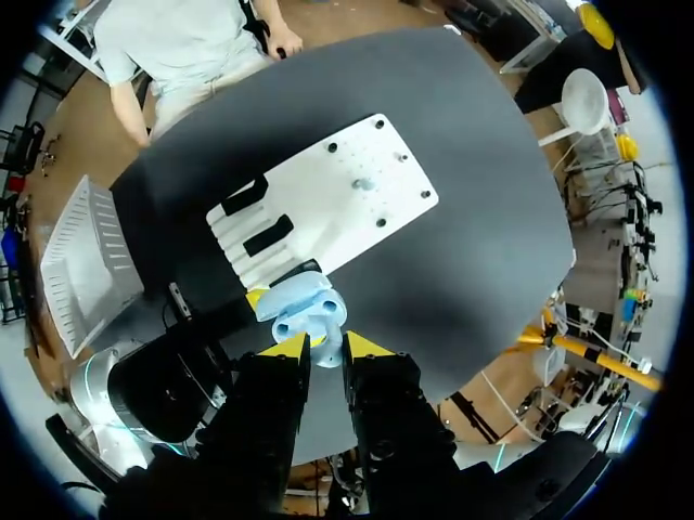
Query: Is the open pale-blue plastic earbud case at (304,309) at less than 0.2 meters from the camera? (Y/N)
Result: Y
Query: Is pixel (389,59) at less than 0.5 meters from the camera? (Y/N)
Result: Y
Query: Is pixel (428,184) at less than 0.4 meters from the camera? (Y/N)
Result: Y
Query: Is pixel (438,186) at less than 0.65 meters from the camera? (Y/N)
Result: Y
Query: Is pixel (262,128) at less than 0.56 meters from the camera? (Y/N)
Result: Y
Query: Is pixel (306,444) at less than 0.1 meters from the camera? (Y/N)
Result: N
